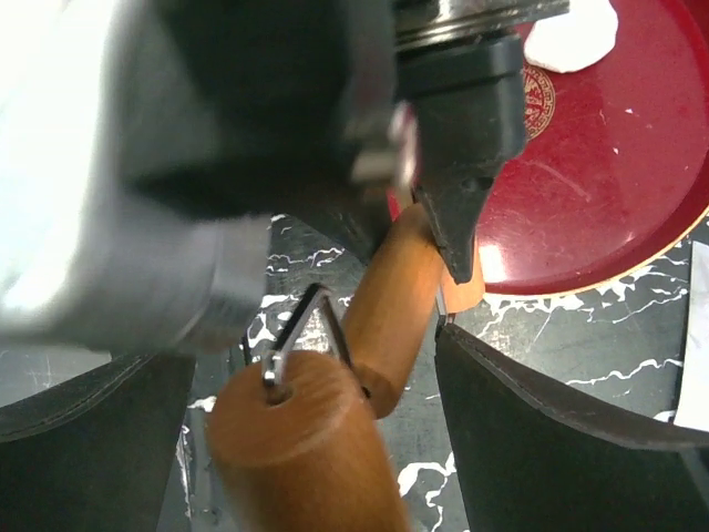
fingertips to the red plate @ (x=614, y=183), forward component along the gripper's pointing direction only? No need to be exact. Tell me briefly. The red plate is 18 centimeters ahead.
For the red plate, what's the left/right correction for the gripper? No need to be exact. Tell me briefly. Close to 22 centimeters to the right.
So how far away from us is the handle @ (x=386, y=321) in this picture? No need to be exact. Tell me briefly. 13 centimeters or so.
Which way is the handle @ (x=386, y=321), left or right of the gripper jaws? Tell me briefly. Pretty sure it's right.
